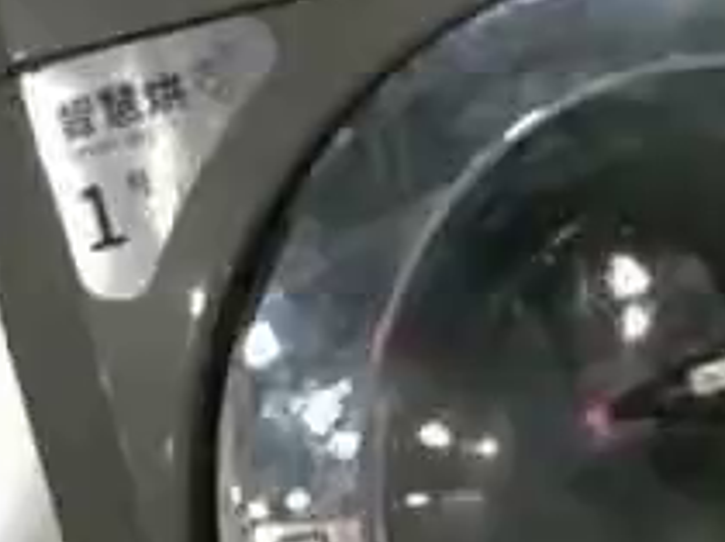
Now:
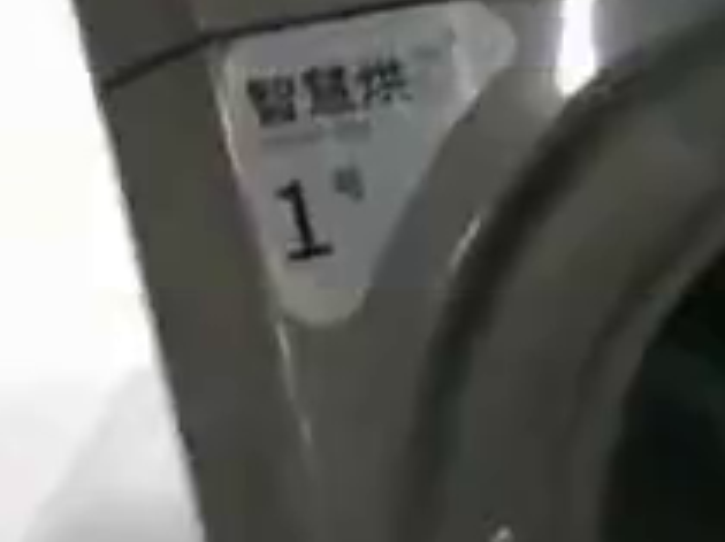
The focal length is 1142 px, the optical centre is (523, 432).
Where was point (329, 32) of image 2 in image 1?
[120, 54]
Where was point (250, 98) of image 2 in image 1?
[56, 116]
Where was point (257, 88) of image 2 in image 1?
[61, 107]
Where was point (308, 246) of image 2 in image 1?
[108, 238]
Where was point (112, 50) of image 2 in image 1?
out of view
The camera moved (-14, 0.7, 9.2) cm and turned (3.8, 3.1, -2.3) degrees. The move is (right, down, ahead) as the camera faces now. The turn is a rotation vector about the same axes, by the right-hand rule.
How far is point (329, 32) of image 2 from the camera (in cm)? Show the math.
Match in image 1: (120, 54)
Lens distortion: small
Corrected for the turn = (120, 54) rotated by (-3.8, -3.1, 2.3) degrees = (72, 113)
Disparity in x = 72 - 329 = -257 px
Pixels from centre = 72 - 523 = -451 px
Depth = (focal length * move right - pixels from centre * move ahead) / disparity = (1142 * (-14) - (-451) * 9.2) / (-257) = (-15988 - (-4149.2)) / (-257) = -11838.8 / (-257) = 46.1 cm
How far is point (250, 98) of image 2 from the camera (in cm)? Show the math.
Match in image 1: (56, 116)
Lens distortion: small
Corrected for the turn = (56, 116) rotated by (-3.8, -3.1, 2.3) degrees = (3, 170)
Disparity in x = 3 - 250 = -247 px
Pixels from centre = 3 - 523 = -520 px
Depth = (focal length * move right - pixels from centre * move ahead) / disparity = (1142 * (-14) - (-520) * 9.2) / (-247) = (-15988 - (-4784)) / (-247) = -11204 / (-247) = 45.4 cm
